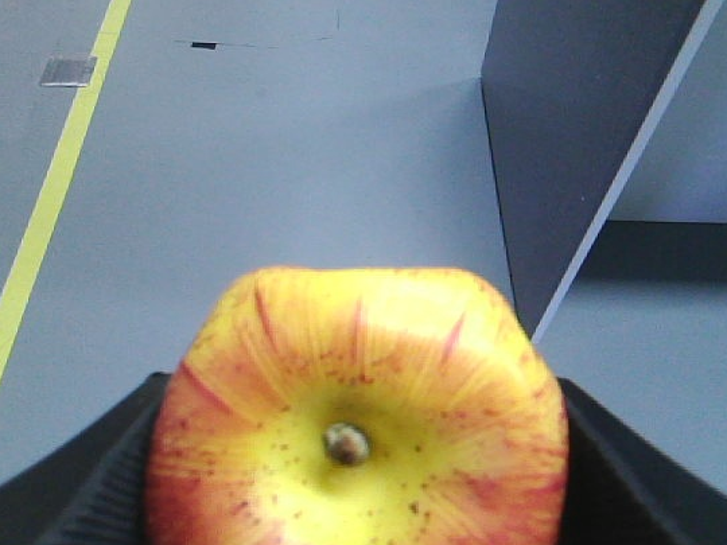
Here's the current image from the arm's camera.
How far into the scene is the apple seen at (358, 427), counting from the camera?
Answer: around 0.103 meters
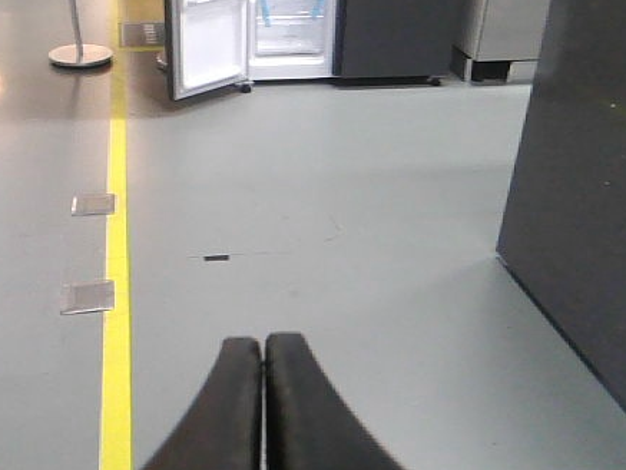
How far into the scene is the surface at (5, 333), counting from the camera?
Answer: around 1.451 meters
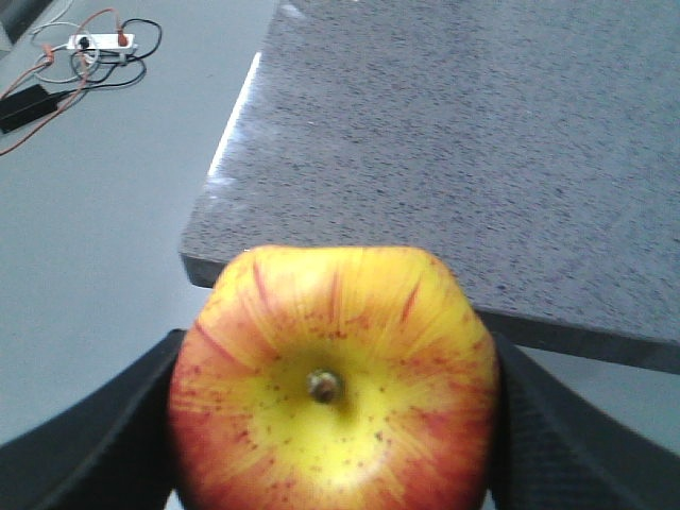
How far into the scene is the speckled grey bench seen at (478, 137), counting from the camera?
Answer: around 0.427 meters
